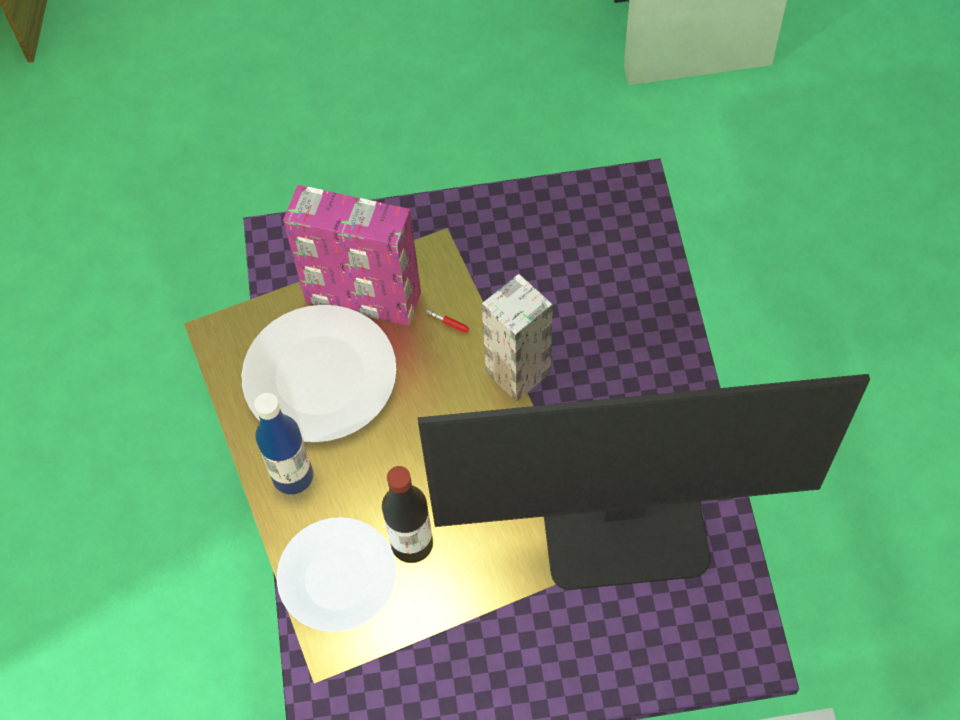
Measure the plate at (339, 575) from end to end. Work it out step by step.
Real span ≈ 16.2 cm
Edge pixels: (277, 575), (395, 575)
Span in the image = 395 - 277 = 118 px
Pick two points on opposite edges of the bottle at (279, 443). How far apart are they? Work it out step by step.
Real span ≈ 5.7 cm
Edge pixels: (260, 450), (301, 436)
Span in the image = √((301 - 260)² + (450 - 436)²) = 43 px
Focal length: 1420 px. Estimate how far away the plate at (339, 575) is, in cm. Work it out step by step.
Depth = focal length × real span / span in the image = 1420 × 16.2 / 118 = 194.9 cm
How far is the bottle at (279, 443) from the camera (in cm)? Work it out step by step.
Depth = focal length × real span / span in the image = 1420 × 5.7 / 43 = 188.2 cm
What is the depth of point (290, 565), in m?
1.951
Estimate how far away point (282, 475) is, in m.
1.957
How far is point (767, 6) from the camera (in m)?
2.996
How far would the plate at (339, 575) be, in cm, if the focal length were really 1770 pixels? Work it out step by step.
Depth = focal length × real span / span in the image = 1770 × 16.2 / 118 = 243.0 cm
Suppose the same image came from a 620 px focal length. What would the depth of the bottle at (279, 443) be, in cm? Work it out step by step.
Depth = focal length × real span / span in the image = 620 × 5.7 / 43 = 82.2 cm
